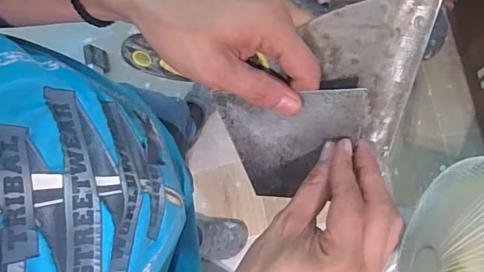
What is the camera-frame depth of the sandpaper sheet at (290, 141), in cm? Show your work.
Opposite edges: (216, 106), (367, 106)
Real size parallel to the image plane ≈ 11.4 cm
Size in pixels = 367 - 216 = 151 px
Focal length ≈ 450 px
Depth = focal length * real size / size in pixels = 450 * 11.4 / 151 = 34.0 cm
